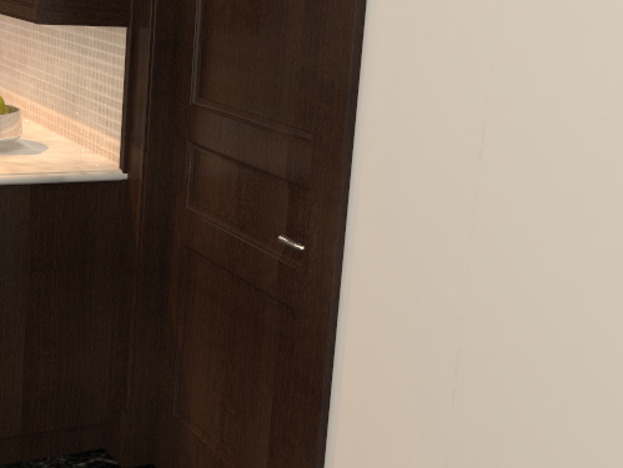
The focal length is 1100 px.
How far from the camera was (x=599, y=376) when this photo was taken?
180 centimetres

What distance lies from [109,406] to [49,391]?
0.21 m

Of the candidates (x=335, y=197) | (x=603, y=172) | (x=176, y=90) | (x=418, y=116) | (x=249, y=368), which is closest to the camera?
(x=603, y=172)

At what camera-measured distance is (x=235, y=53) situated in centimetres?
290

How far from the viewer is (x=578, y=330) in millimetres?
1828

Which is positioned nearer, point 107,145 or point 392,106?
point 392,106

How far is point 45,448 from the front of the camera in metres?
3.41

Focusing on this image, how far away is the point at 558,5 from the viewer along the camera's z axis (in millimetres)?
1807

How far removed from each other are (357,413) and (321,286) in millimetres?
281

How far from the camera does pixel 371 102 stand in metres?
2.25

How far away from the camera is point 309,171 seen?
260 cm

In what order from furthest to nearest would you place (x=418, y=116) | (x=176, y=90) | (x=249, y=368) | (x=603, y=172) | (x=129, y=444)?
(x=129, y=444) > (x=176, y=90) > (x=249, y=368) > (x=418, y=116) > (x=603, y=172)

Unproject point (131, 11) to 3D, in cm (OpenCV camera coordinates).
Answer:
(-53, -65, 316)

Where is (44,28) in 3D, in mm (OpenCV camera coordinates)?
(-956, -737, 3850)

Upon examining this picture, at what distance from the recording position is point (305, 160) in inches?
103

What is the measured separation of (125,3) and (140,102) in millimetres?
299

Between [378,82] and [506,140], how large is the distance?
0.38m

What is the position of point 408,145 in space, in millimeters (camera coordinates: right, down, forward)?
(189, -174, 2163)

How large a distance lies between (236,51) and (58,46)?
110 centimetres

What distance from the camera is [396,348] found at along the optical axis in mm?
2242

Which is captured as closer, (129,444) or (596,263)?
(596,263)

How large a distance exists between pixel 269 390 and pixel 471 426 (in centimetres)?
89
